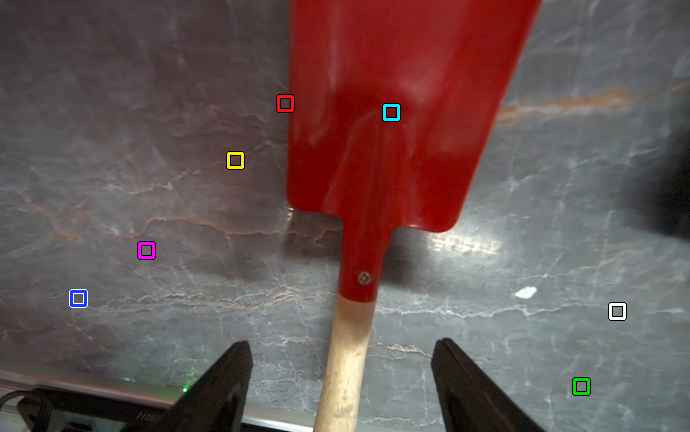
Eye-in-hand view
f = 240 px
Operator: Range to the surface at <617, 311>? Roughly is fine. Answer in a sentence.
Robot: The surface at <617, 311> lies at roughly 4 inches from the camera.
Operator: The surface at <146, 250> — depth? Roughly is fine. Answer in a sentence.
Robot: The photo places the surface at <146, 250> at a depth of 5 inches.
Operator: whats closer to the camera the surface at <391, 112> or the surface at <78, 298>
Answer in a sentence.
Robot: The surface at <391, 112> and the surface at <78, 298> differ in depth, and the closer of them is the surface at <391, 112>.
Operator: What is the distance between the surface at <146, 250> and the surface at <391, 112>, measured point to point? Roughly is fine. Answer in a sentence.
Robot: Between the surface at <146, 250> and the surface at <391, 112>, the distance is 5 inches.
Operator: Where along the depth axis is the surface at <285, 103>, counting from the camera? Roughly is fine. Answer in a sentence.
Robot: The photo places the surface at <285, 103> at a depth of 4 inches.
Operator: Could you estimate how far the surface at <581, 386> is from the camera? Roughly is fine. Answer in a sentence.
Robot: The surface at <581, 386> lies at roughly 5 inches from the camera.
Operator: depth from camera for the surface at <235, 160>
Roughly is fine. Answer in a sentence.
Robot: The distance from the camera to the surface at <235, 160> is 4 inches.
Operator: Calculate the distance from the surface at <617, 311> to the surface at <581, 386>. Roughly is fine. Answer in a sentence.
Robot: Measured in 3D, the distance from the surface at <617, 311> to the surface at <581, 386> is 2 inches.
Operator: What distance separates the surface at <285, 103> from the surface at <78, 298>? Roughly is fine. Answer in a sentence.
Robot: Measured point to point, the surface at <285, 103> and the surface at <78, 298> are 6 inches apart.
